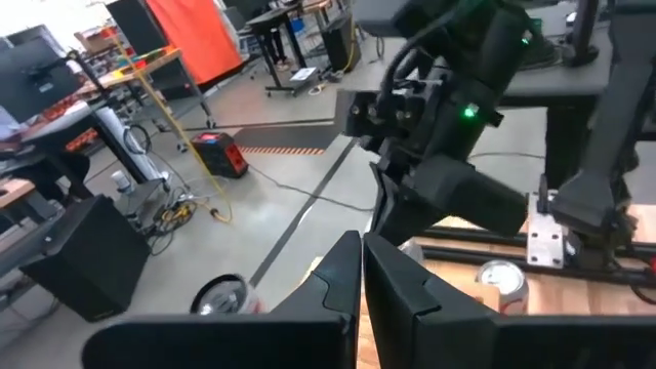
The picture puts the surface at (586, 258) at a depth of 50cm.
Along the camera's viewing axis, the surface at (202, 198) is 293cm out.
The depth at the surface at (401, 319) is 6cm.
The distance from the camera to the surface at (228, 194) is 287cm.
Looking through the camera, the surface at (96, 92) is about 285cm away.
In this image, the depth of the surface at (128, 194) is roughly 317cm.
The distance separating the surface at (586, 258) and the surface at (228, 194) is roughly 269cm.
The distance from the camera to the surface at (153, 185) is 320cm.
